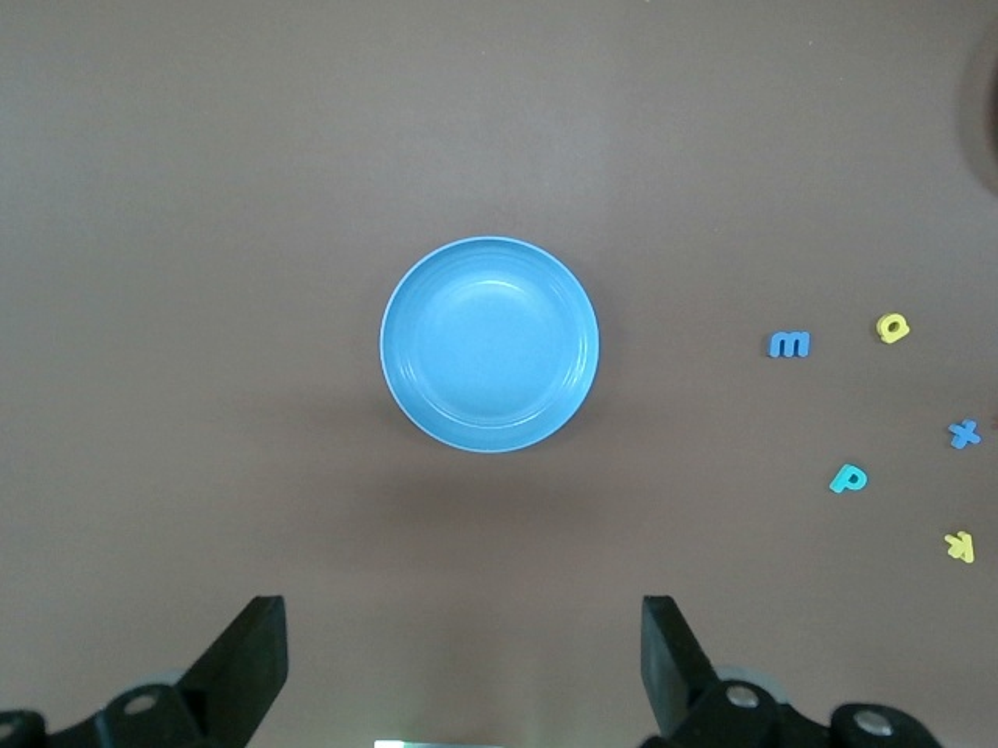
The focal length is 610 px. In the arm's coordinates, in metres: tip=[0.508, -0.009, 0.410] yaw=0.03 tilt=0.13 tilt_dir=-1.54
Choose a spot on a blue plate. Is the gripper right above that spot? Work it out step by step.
Blue plate: pixel (490, 335)
Spot straight below the gripper: (492, 351)
Offset right in the picture ≈ -0.002 m
Offset up in the picture ≈ 0.014 m
Picture right, in the arm's axes = (cos(yaw), sin(yaw)) = (cos(0.03), sin(0.03)) = (1.000, 0.030)
Picture up, in the arm's axes = (-sin(yaw), cos(yaw)) = (-0.030, 1.000)
Move = offset right * picture right + offset up * picture up = -0.002 * (1.000, 0.030) + 0.014 * (-0.030, 1.000) = (-0.002, 0.014) m
Goal = tip + move = (0.508, -0.009) + (-0.002, 0.014) = (0.506, 0.005) m
Distance to move = sqrt((-0.002)^2 + 0.014^2) = 0.014 m
Lined up (within 0.02 m)? 0.014 < 0.02, so yes
